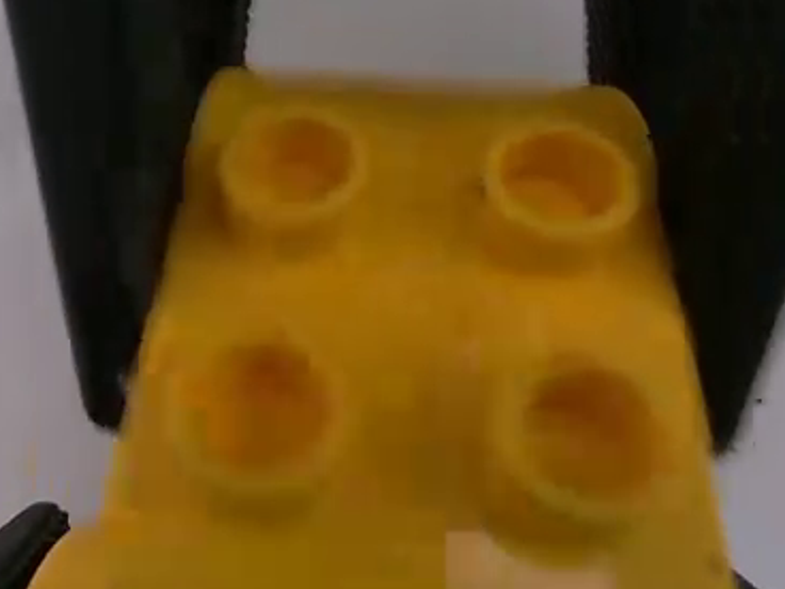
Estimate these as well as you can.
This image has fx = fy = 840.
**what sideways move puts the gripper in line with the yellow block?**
Looks like 0.4 centimetres right.

